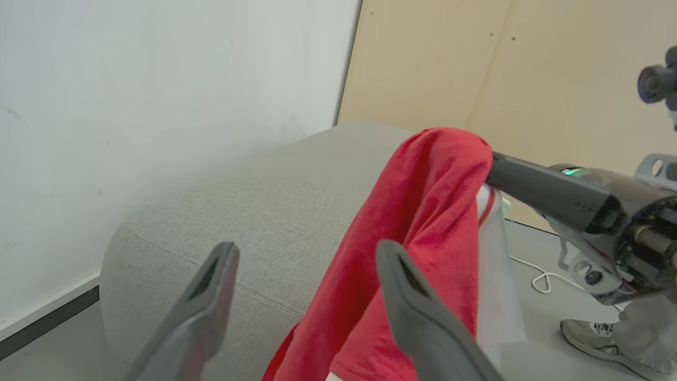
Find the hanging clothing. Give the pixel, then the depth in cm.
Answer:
[412, 237], 17.7 cm

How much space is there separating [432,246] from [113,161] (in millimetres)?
693

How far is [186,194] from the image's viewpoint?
521 millimetres

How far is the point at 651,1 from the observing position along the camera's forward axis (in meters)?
1.240

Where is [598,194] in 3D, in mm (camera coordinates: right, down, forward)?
(121, 2, 171)

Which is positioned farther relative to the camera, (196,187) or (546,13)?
(546,13)

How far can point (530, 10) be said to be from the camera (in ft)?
4.410

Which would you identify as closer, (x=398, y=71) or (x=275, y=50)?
(x=275, y=50)

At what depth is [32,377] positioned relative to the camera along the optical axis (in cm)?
50.1

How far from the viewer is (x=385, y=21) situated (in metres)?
1.491

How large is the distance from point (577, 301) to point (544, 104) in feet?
2.445

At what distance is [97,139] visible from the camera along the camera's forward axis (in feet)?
1.973

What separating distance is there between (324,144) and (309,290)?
48.6 centimetres

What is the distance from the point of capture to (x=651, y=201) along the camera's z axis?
0.529ft

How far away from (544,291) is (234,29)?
1198mm

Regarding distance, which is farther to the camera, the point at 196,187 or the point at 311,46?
the point at 311,46

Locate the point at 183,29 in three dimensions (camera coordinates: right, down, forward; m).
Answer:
(-0.326, -0.340, 0.721)

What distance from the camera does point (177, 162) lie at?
0.818m
